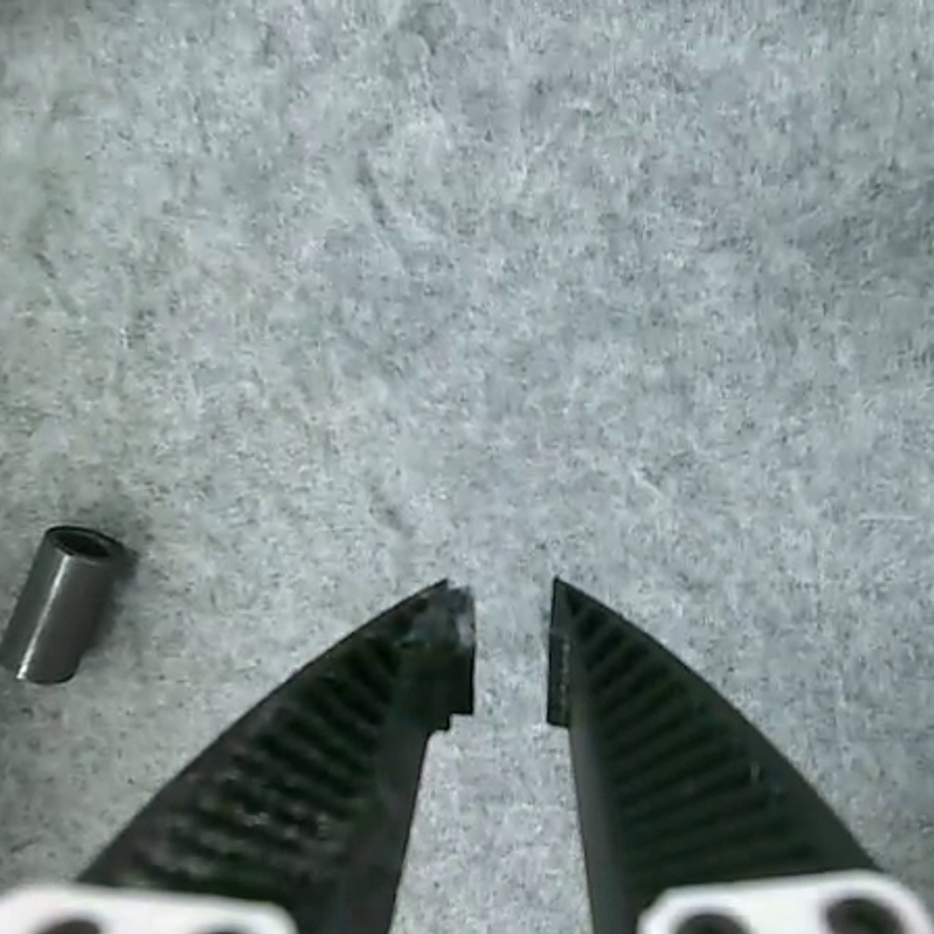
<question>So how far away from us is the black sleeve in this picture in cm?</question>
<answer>21.8 cm.</answer>
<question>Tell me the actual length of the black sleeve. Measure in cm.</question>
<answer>3.8 cm.</answer>
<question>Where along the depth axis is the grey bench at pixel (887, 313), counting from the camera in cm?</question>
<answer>20.6 cm.</answer>
